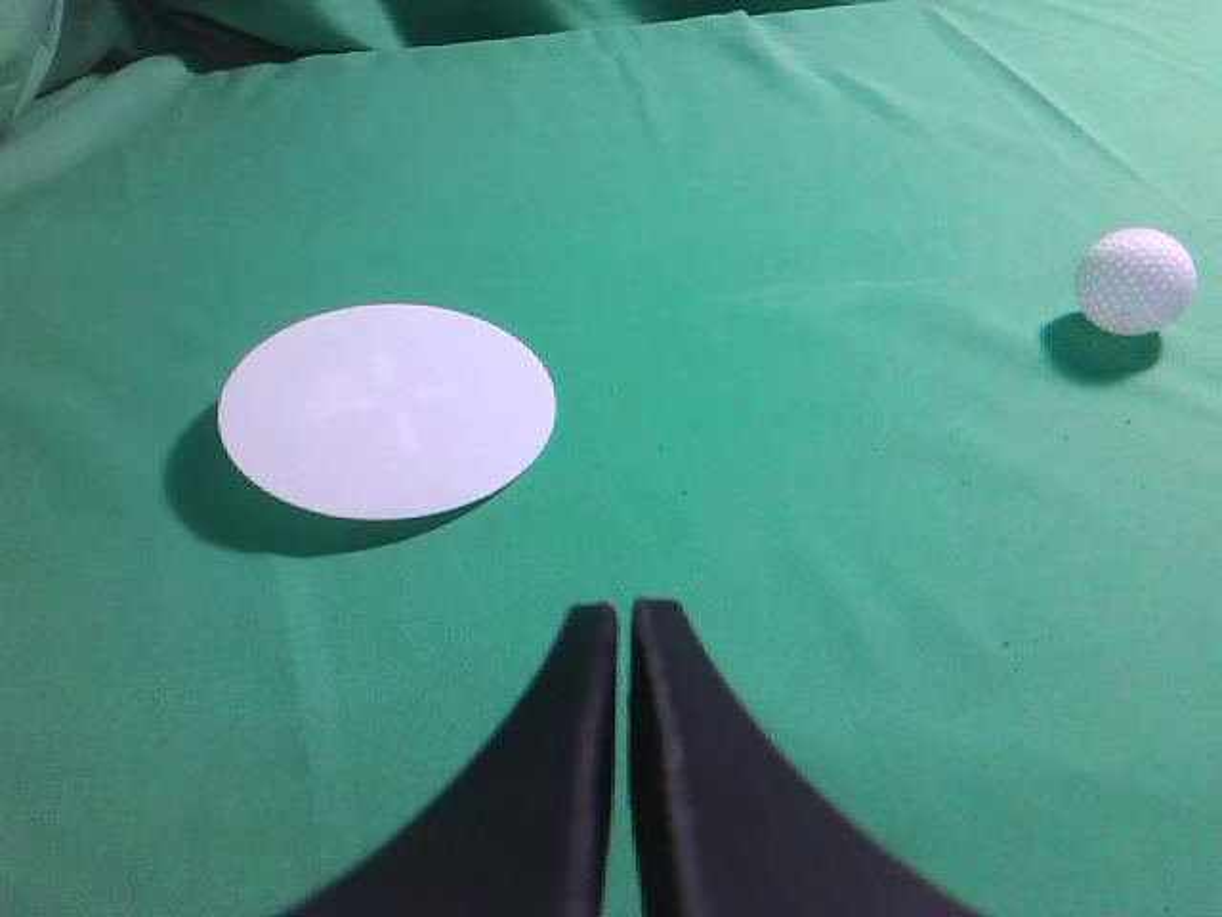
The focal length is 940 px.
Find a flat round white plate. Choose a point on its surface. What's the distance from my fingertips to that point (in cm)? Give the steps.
Where the fingertips would meet: pixel (628, 673), depth ≈ 12.0 cm
Flat round white plate: pixel (388, 411), depth ≈ 34.3 cm
Forward = object depth - fingertip depth = 34.3 - 12.0 = 22.3 cm
Right of the fingertips ≈ -8.4 cm
Down from the fingertips ≈ -3.7 cm
Distance = √(forward² + right² + down²) = √(22.3² + (-8.4)² + (-3.7)²) = 24.1 cm
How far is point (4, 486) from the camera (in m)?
0.33
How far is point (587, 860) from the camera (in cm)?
6.6
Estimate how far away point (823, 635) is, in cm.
26.9
